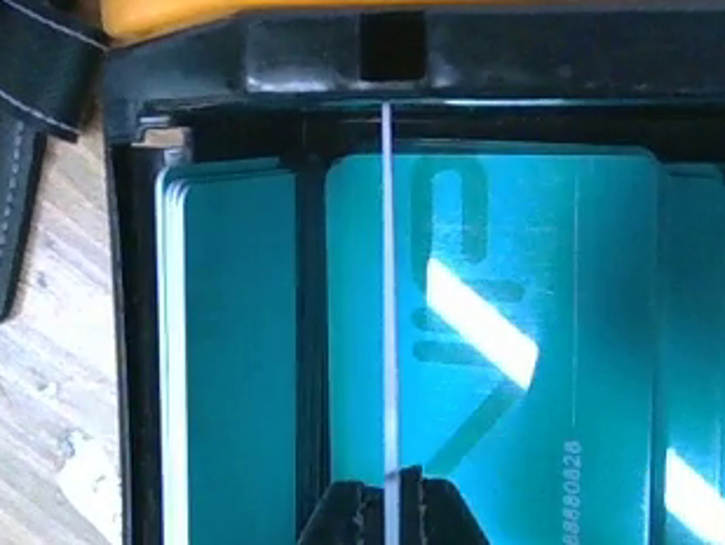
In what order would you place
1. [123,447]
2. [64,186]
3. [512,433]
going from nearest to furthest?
[123,447] < [512,433] < [64,186]

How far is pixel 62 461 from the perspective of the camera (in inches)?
7.76

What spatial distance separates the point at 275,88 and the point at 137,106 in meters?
0.03

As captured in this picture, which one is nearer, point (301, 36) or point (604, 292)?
point (301, 36)

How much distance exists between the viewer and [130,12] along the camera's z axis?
126 mm

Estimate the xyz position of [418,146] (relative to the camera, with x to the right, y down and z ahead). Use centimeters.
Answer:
(1.0, -2.1, 15.5)

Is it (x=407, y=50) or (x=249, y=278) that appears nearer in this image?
(x=407, y=50)

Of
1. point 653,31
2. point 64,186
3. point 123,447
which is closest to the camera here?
point 653,31

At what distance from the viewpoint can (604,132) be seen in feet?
0.49

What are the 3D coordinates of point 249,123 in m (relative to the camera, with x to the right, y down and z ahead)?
(-0.017, -0.023, 0.138)

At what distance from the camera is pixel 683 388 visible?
149 mm

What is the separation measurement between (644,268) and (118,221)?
8.1cm

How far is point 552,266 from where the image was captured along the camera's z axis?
0.15 meters

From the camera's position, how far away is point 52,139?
0.19m

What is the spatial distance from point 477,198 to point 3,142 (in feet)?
0.32

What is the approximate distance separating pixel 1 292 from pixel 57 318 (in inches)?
0.48

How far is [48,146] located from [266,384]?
0.256 feet

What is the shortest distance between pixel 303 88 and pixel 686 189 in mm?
78

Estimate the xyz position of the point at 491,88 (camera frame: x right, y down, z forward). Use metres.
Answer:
(0.013, -0.019, 0.093)

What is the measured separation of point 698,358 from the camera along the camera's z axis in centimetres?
14.8

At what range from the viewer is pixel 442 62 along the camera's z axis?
9.2 cm

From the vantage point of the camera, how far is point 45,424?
197 millimetres
